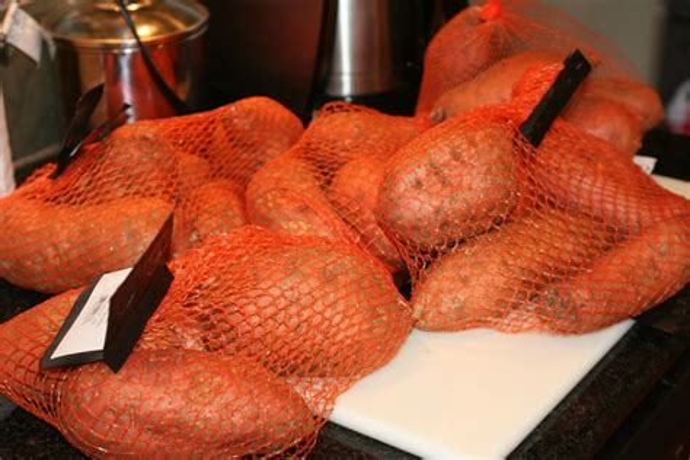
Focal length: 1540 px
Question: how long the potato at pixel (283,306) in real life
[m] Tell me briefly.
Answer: That's around 0.149 meters.

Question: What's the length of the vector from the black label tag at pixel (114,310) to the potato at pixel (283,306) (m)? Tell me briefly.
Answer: Roughly 0.112 meters.

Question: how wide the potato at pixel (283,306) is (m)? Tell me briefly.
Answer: It's about 0.082 meters across.

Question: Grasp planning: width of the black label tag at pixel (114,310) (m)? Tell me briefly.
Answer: Just about 0.041 meters.

